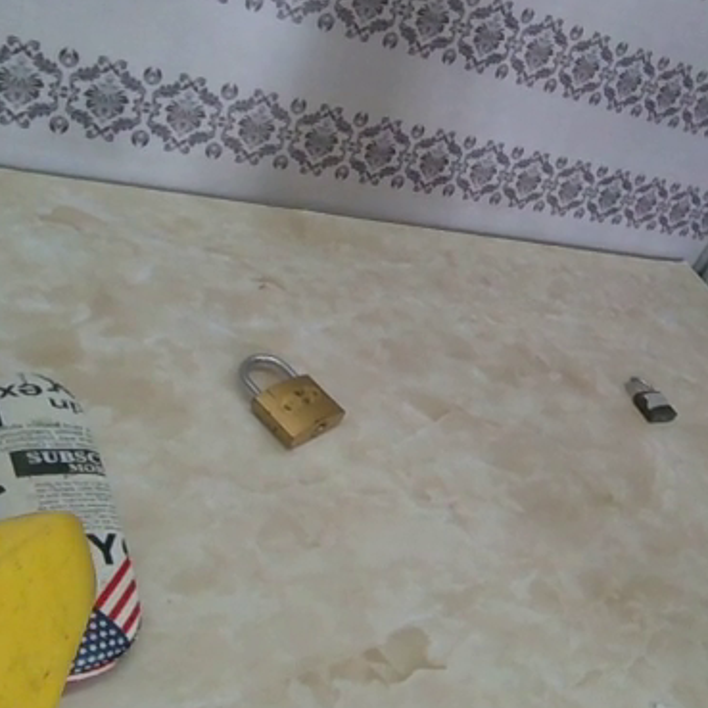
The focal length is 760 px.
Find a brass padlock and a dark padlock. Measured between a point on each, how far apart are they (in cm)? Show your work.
Brass padlock: at (296, 405), depth: about 48.5 cm
Dark padlock: at (651, 401), depth: about 67.3 cm
Gap in the image plane: about 27.7 cm
Depth gap = 67.3 - 48.5 = 18.8 cm
Distance = sqrt(gap in the image plane^2 + depth gap^2) = sqrt(27.7^2 + 18.8^2) = 33.5 cm
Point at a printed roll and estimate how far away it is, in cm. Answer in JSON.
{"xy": [39, 459], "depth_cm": 35.5}
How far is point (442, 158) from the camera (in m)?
0.747
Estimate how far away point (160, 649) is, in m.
0.346
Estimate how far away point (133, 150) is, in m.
0.616
